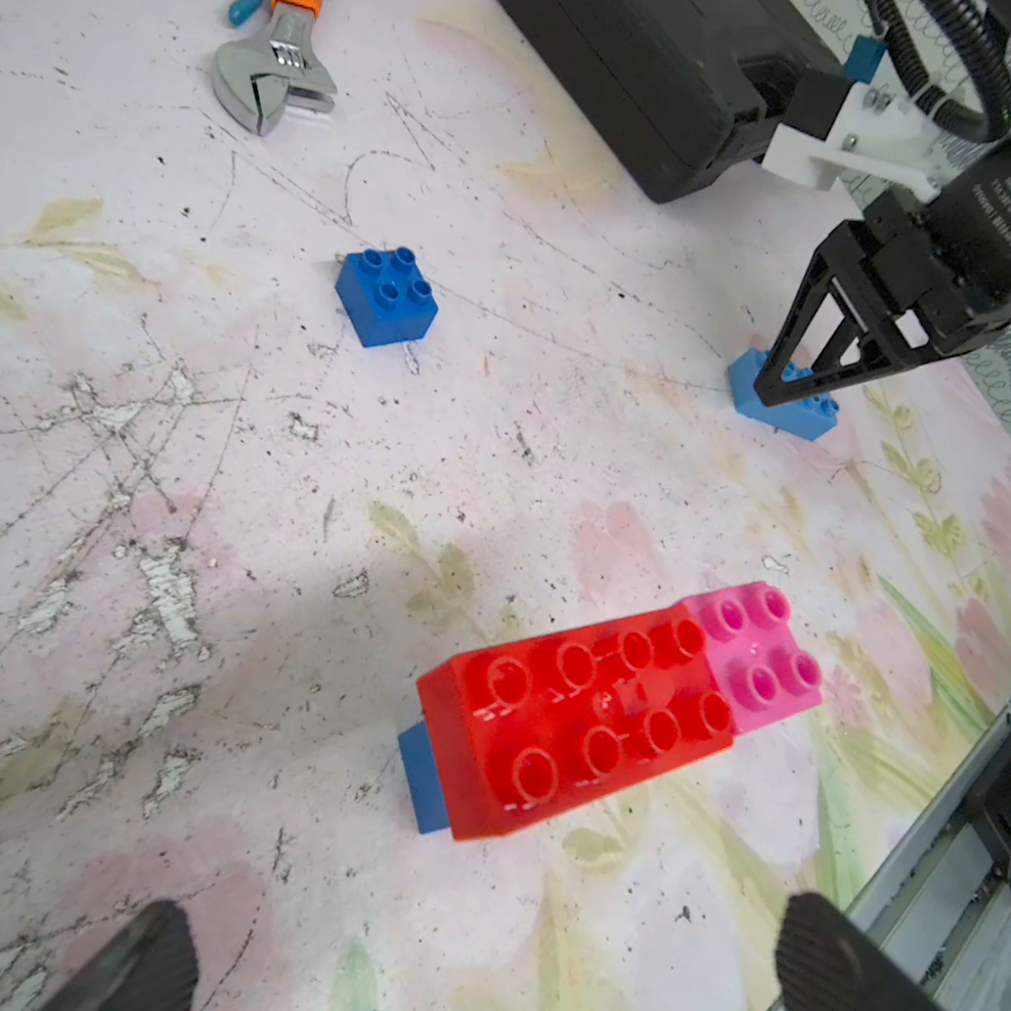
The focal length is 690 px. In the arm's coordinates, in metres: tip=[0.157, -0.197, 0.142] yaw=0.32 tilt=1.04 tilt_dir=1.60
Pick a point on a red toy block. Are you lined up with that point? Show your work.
Red toy block: pixel (565, 715)
Going straight down, the gripper lands at: (287, 945)
Offset right in the image ~ 0.026 m
Offset up in the image ~ 0.037 m
Image right, in the arm's axes = (cos(yaw), sin(yaw)) = (cos(0.32), sin(0.32)) = (0.949, 0.315)
Image up, in the arm's axes = (-sin(yaw), cos(yaw)) = (-0.315, 0.949)
Move = offset right * image right + offset up * image up = 0.026 * (0.949, 0.315) + 0.037 * (-0.315, 0.949) = (0.013, 0.043) m
Goal = tip + move = (0.157, -0.197) + (0.013, 0.043) = (0.170, -0.154) m
Length of the move = sqrt(0.013**2 + 0.043**2) = 0.045 m
Lined up (within 0.02 m)? 0.045 >= 0.02, so no
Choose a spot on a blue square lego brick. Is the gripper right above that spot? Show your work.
Blue square lego brick: pixel (381, 286)
Going straight down, the gripper lands at: (287, 945)
Offset right in the image ~ 0.002 m
Offset up in the image ~ 0.224 m
Image right, in the arm's axes = (cos(yaw), sin(yaw)) = (cos(0.32), sin(0.32)) = (0.949, 0.315)
Image up, in the arm's axes = (-sin(yaw), cos(yaw)) = (-0.315, 0.949)
Move = offset right * image right + offset up * image up = 0.002 * (0.949, 0.315) + 0.224 * (-0.315, 0.949) = (-0.069, 0.213) m
Goal = tip + move = (0.157, -0.197) + (-0.069, 0.213) = (0.088, 0.016) m
Length of the move = sqrt((-0.069)**2 + 0.213**2) = 0.224 m
Lined up (within 0.02 m)? 0.224 >= 0.02, so no
